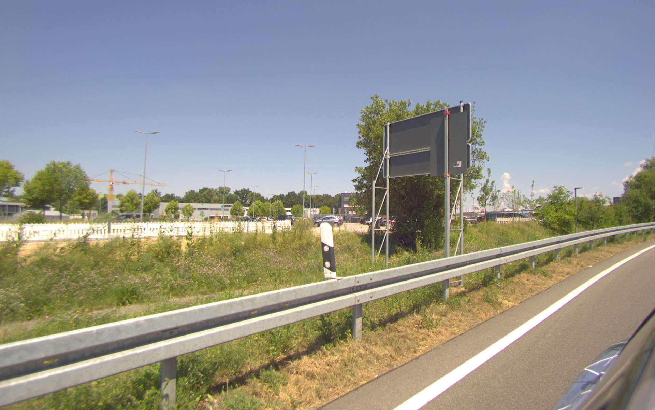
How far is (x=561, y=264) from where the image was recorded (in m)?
8.56

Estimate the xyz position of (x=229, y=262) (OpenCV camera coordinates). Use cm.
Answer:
(-332, 209, 1200)

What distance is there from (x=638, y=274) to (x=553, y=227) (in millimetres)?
29935

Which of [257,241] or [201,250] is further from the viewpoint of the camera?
[257,241]

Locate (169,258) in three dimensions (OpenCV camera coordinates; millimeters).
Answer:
(-5193, 1852, 11405)

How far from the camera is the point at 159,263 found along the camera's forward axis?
11.0 meters

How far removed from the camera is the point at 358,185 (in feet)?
59.7

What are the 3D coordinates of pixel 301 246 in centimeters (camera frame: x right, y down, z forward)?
(-97, 192, 1493)

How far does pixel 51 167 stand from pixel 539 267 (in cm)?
7498

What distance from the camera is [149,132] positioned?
36349 millimetres

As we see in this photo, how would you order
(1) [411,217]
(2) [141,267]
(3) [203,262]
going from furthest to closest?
(1) [411,217], (3) [203,262], (2) [141,267]

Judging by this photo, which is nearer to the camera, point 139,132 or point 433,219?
point 433,219

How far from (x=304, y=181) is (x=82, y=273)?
3419 cm

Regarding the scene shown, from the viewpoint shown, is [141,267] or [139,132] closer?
[141,267]

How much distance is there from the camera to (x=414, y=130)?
7.78 m

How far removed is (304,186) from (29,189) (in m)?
55.5

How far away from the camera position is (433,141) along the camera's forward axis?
5429 millimetres

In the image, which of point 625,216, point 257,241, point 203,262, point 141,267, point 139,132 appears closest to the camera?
point 141,267

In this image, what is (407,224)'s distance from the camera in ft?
57.5

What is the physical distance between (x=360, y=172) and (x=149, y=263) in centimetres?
1129

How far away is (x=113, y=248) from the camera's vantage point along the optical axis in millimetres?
10663

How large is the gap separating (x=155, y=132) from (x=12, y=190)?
107 ft

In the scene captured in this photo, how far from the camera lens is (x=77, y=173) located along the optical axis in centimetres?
6220
